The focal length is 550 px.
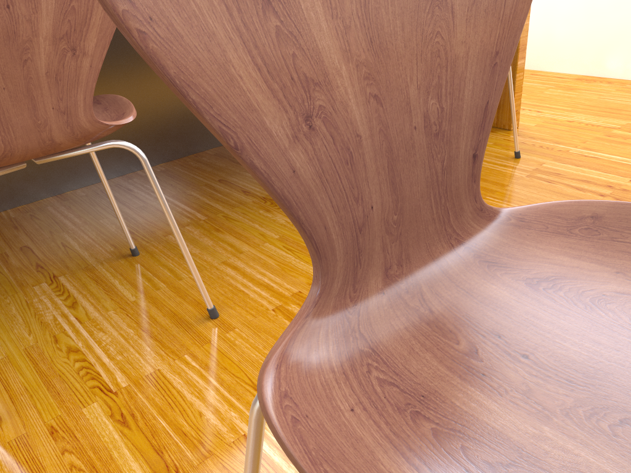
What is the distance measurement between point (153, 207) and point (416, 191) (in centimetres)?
126

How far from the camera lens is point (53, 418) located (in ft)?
2.77

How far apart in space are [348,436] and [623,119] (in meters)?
2.07

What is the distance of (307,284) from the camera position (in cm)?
114

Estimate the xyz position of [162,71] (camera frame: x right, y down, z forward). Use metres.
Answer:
(-0.07, -0.08, 0.27)

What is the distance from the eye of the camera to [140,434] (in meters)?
0.80

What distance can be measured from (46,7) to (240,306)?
0.61m

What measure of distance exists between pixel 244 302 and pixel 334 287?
2.44 ft

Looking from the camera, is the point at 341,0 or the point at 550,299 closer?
the point at 341,0

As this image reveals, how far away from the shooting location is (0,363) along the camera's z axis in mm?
976

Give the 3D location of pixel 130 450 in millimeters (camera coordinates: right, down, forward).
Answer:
(-264, 305, 779)

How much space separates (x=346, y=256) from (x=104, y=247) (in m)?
1.12

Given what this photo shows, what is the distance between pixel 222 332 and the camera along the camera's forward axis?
3.31ft

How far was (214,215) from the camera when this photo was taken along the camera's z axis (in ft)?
4.84

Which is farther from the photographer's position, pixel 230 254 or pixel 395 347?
pixel 230 254

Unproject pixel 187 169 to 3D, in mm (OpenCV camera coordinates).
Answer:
(-430, -226, 1828)

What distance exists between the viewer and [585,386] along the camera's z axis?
328 millimetres

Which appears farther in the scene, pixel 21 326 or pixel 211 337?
pixel 21 326

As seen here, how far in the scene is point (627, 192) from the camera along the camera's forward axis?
1.42 meters

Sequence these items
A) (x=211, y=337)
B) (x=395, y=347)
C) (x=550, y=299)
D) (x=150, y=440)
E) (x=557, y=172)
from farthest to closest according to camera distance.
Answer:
(x=557, y=172)
(x=211, y=337)
(x=150, y=440)
(x=550, y=299)
(x=395, y=347)

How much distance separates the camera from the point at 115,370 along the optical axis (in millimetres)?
936

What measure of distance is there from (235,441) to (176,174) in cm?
117

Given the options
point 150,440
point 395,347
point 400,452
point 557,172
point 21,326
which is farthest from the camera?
point 557,172
